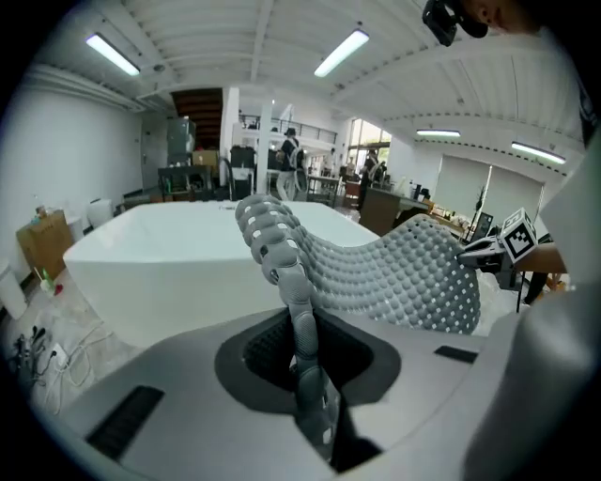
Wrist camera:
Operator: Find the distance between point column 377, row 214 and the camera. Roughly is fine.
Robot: ~143 centimeters
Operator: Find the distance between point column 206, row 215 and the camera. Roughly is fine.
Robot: ~66 centimeters
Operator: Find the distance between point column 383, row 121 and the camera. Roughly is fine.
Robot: ~303 centimeters
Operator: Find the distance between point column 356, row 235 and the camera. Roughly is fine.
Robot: ~64 centimeters
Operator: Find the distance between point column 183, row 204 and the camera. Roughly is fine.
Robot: ~78 centimeters
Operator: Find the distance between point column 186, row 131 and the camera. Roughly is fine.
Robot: ~204 centimeters
